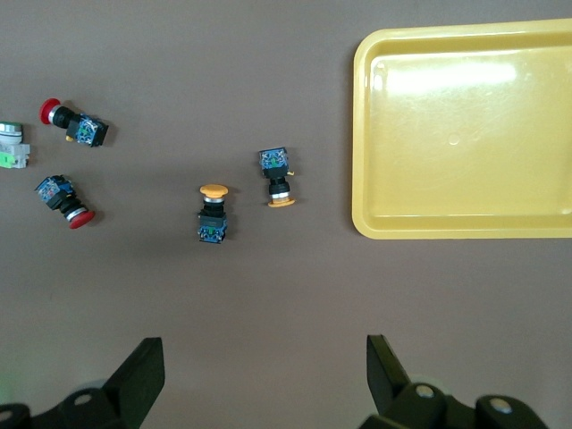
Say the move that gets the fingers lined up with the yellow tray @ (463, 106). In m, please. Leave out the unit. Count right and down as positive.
[0.242, -0.168]
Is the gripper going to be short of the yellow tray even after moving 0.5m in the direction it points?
No
